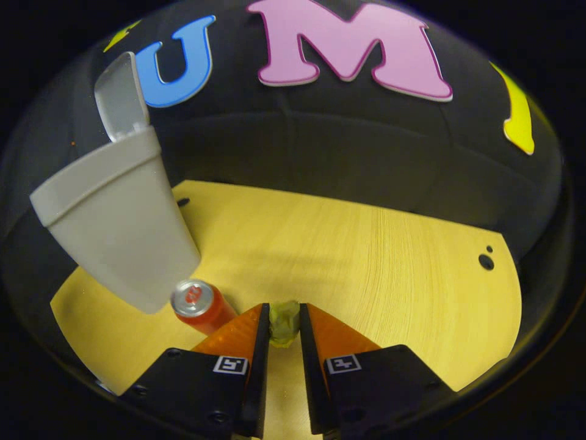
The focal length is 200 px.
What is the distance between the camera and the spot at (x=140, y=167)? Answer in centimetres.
Close to 17.8 cm.
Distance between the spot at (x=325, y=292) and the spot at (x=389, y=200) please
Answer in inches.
The distance is about 11.7 in.
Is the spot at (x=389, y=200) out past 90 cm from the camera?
nope
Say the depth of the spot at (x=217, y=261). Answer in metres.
Looks like 0.341 m.
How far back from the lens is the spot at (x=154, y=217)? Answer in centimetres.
Roughly 21.9 cm from the viewpoint.
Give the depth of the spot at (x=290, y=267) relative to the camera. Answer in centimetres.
I'd estimate 32.7 cm.
